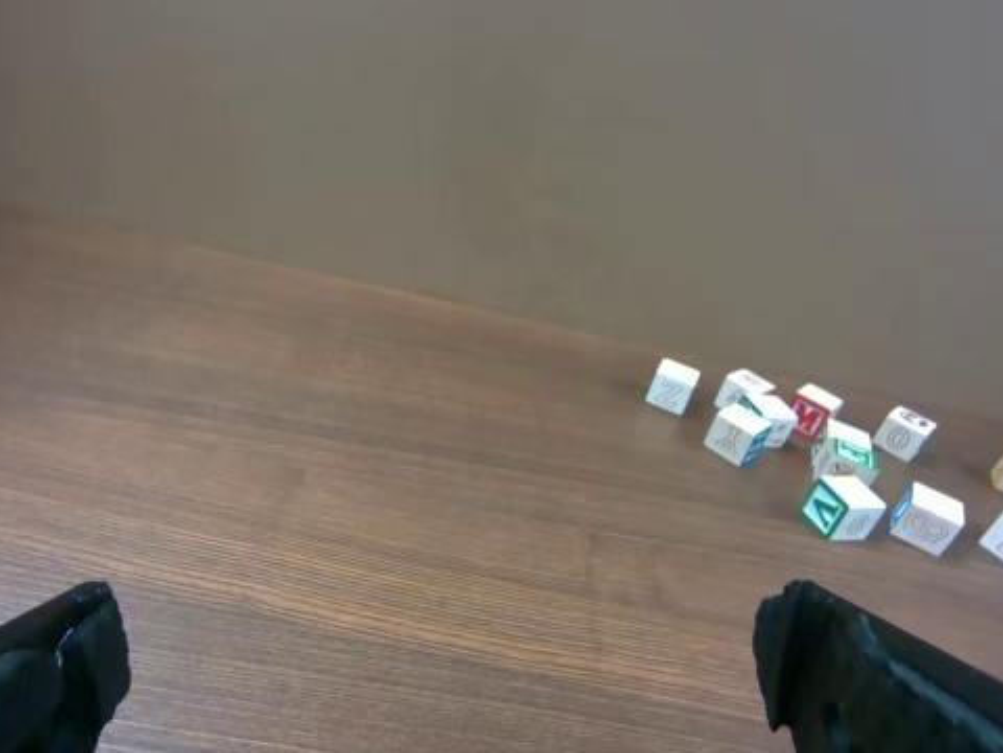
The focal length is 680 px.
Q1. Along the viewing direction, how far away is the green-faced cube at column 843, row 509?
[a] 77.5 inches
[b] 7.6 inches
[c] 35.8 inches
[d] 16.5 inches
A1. d

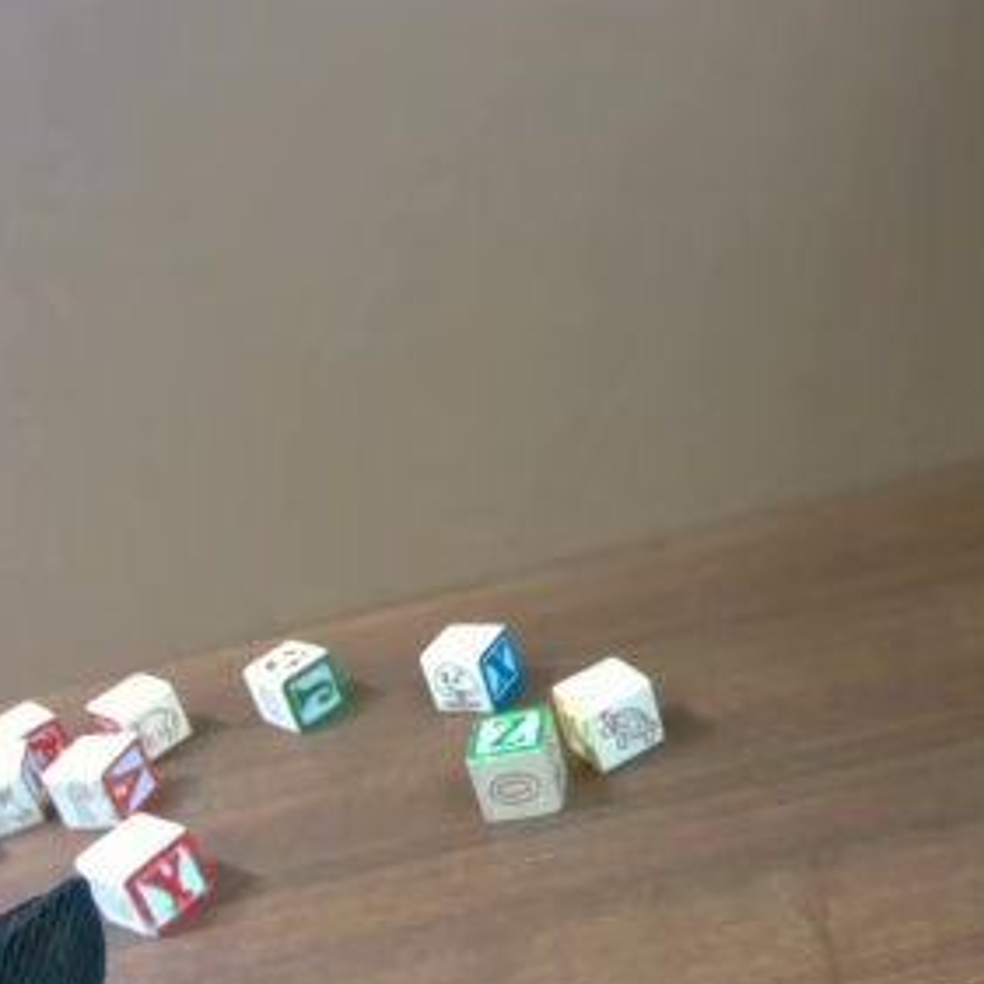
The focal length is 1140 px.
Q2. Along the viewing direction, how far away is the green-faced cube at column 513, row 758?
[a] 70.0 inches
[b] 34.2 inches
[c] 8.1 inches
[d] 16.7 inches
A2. d

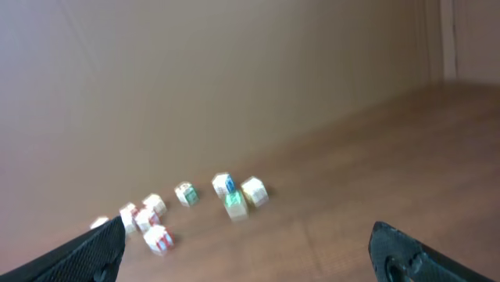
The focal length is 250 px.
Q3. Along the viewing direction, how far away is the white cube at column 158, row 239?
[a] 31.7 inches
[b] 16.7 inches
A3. b

